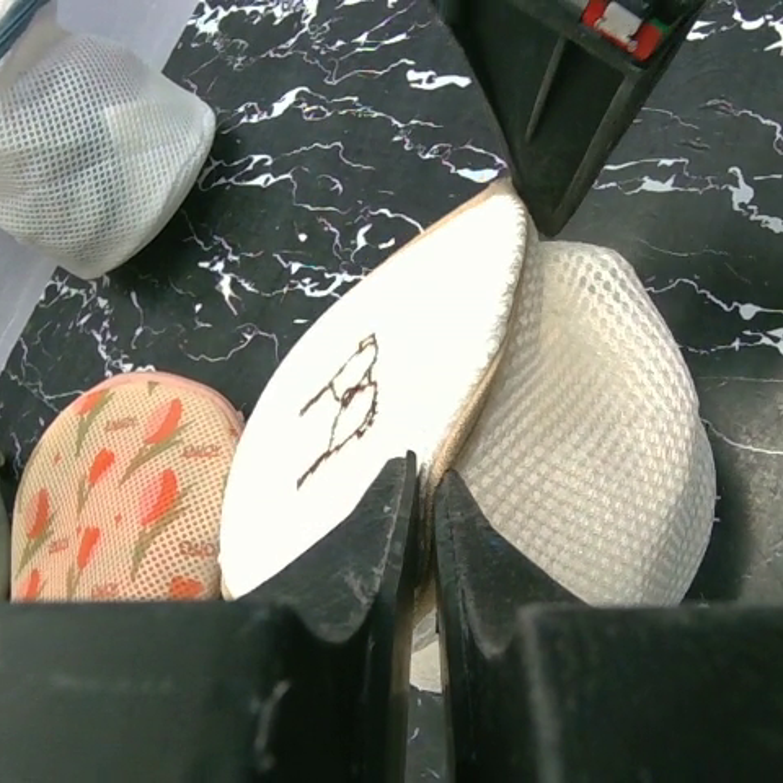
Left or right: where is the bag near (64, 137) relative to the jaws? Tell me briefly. From what I can see, left.
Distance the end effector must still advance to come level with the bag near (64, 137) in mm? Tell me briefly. 300 mm ahead.
